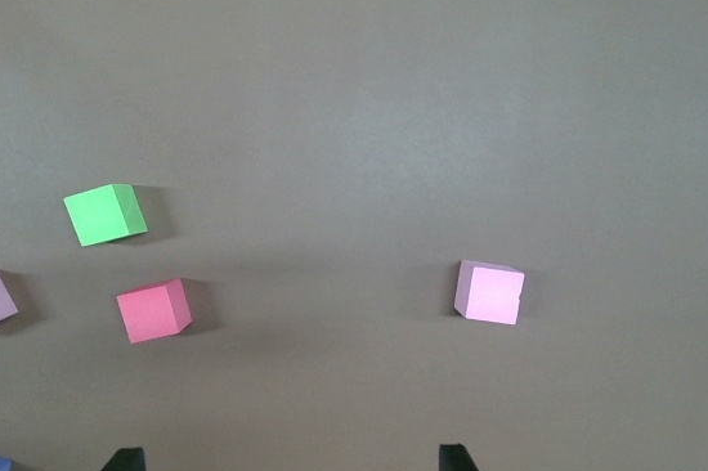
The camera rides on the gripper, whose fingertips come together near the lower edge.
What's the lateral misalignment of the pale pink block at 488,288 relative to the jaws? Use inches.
right: 7.8

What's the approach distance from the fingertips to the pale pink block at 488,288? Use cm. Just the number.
40.4

